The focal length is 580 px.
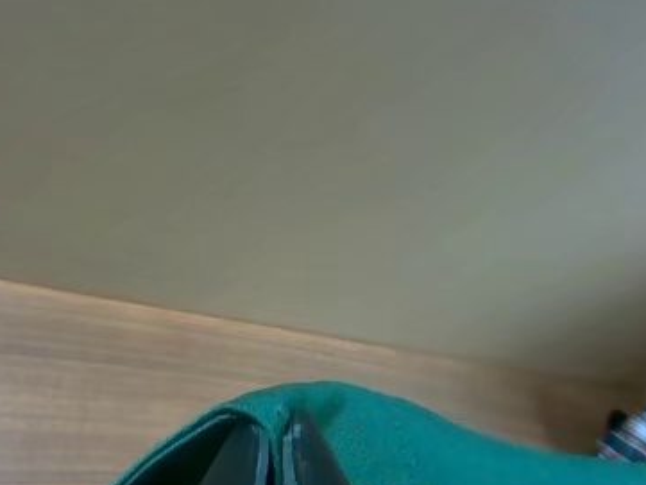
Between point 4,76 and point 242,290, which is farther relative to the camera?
point 242,290

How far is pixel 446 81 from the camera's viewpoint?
57.0 cm

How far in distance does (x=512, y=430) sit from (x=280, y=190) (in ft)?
1.665

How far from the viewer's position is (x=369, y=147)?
2.012 feet

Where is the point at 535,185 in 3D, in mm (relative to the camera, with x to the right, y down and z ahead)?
(247, -67, 693)

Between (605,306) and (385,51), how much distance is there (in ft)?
1.896

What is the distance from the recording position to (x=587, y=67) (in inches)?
23.10

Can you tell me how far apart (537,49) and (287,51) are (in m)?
0.241

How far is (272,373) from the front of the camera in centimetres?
73.6

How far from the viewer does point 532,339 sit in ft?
3.021

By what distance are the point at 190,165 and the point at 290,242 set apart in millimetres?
160

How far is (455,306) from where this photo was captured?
32.63 inches

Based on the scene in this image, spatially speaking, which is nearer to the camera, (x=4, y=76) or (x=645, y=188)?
(x=4, y=76)

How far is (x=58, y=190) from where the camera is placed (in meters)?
0.581

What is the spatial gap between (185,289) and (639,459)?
63.9 centimetres

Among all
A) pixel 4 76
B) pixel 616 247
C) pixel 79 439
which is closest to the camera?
pixel 4 76

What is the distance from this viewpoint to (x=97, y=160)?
1.857ft

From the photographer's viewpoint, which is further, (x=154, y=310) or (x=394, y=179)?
(x=154, y=310)

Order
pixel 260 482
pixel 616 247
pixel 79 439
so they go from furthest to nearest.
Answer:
1. pixel 616 247
2. pixel 79 439
3. pixel 260 482

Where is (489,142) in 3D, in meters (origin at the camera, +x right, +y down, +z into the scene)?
(0.177, -0.108, 0.634)

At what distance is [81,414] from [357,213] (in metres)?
0.368

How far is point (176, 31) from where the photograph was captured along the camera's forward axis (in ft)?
1.602

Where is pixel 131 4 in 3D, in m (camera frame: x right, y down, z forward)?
(-0.159, -0.197, 0.466)
